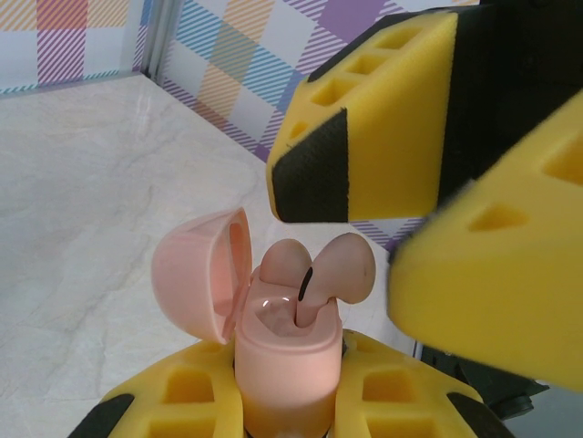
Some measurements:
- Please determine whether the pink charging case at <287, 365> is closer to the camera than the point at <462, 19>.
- yes
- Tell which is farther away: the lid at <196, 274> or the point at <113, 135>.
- the point at <113, 135>
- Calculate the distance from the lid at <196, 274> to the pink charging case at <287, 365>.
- 2.3 centimetres
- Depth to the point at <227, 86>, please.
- 75.8 centimetres
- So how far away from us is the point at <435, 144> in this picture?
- 9.7 centimetres
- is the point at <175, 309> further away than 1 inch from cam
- yes
